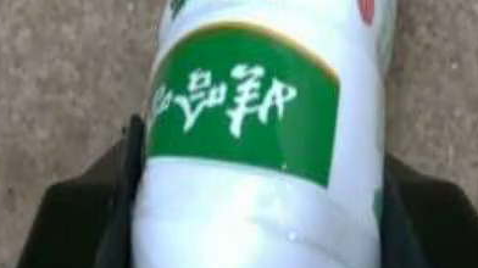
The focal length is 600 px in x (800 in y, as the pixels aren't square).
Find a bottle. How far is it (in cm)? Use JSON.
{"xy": [257, 205], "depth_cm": 10.1}
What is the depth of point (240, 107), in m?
0.11
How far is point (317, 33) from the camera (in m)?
0.11
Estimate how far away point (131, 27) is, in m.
0.18
